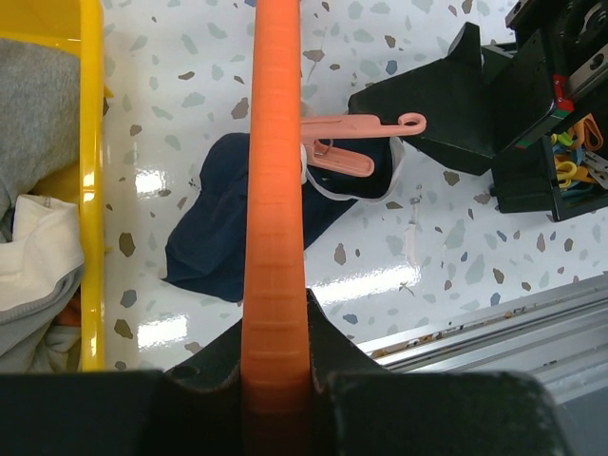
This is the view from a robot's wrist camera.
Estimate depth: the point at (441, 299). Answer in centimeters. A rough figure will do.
approximately 38 cm
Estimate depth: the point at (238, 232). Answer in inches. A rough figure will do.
approximately 11 in
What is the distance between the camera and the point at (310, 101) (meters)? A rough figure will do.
approximately 0.35 m
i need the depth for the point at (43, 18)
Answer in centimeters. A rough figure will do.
approximately 27 cm
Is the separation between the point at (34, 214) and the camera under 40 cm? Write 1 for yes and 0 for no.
1
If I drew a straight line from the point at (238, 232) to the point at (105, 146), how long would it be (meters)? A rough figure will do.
approximately 0.14 m
